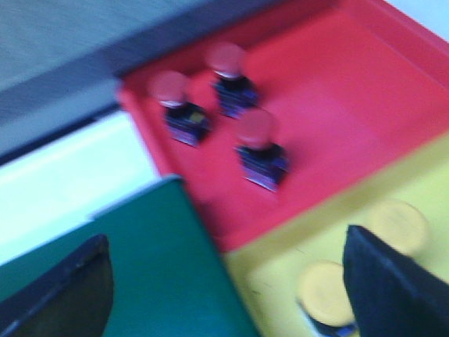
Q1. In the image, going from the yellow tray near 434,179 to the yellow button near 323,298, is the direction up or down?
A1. Down.

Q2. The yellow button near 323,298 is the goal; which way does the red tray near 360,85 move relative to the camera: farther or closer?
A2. Closer.

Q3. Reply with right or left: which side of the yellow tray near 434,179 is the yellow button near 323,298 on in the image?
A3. Left.

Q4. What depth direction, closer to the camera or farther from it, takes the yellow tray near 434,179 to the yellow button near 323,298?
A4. Closer.

